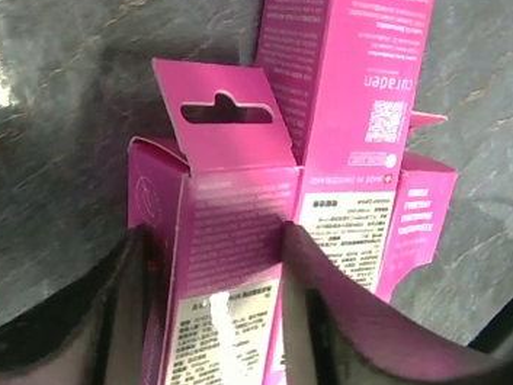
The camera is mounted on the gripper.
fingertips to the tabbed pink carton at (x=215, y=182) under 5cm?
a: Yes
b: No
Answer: a
